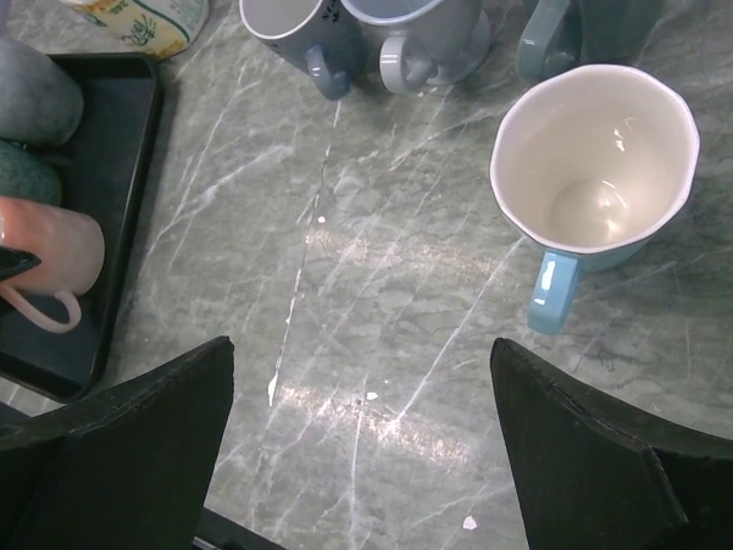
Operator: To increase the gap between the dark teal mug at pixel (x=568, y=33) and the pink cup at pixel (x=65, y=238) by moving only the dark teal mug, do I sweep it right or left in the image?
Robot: right
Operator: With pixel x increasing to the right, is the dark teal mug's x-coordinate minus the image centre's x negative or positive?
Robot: positive
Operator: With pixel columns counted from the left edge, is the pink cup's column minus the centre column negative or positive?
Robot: negative
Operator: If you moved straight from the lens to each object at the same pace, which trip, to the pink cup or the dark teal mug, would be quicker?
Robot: the dark teal mug
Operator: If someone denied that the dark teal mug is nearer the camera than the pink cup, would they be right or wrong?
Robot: wrong
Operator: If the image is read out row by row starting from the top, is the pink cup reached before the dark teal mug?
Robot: no
